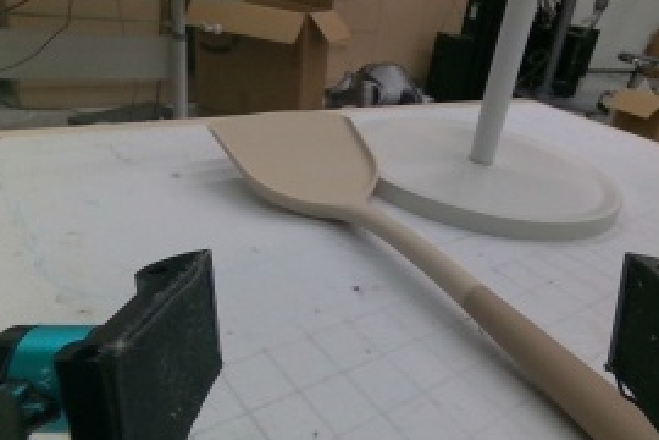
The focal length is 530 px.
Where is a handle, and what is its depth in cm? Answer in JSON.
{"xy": [608, 419], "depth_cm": 17.8}
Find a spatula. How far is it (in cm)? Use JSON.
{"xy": [301, 155], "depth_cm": 33.9}
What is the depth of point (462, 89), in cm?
302.4
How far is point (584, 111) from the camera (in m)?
3.399
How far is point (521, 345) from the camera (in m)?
0.207
